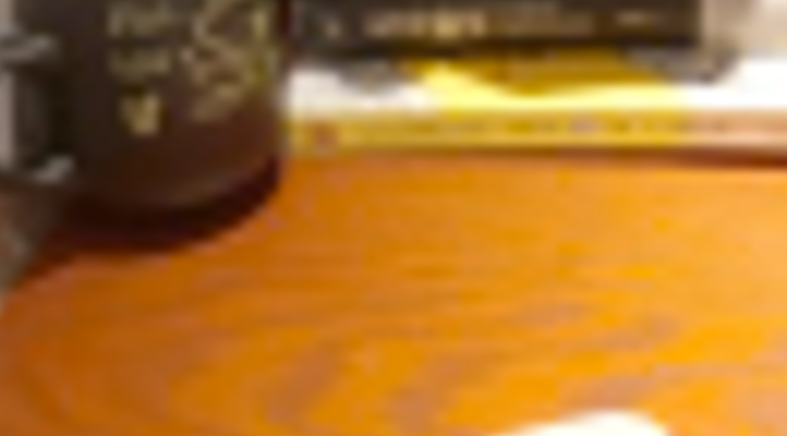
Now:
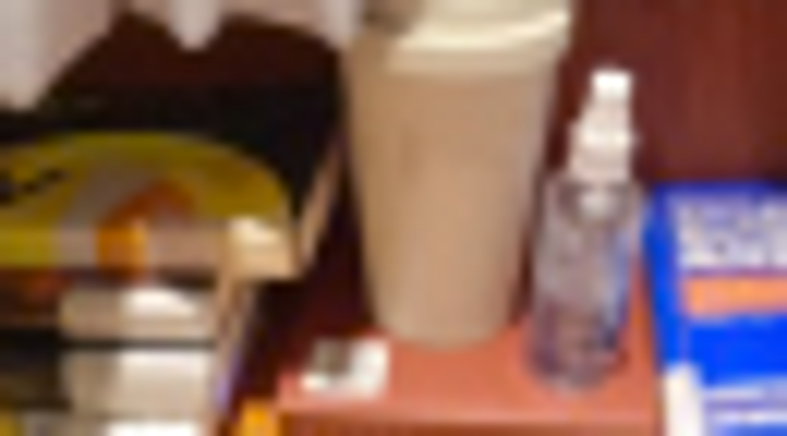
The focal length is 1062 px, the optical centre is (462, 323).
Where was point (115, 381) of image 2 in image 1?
[751, 8]
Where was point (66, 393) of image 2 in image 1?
[695, 23]
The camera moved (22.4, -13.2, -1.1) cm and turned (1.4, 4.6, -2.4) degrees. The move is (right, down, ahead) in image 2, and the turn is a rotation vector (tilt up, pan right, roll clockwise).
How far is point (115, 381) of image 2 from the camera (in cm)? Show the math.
Match in image 1: (751, 8)
Lens distortion: too large to triangulate
Depth ≈ 41.1 cm
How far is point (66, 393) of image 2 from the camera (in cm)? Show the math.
Match in image 1: (695, 23)
Lens distortion: too large to triangulate
Depth ≈ 41.4 cm
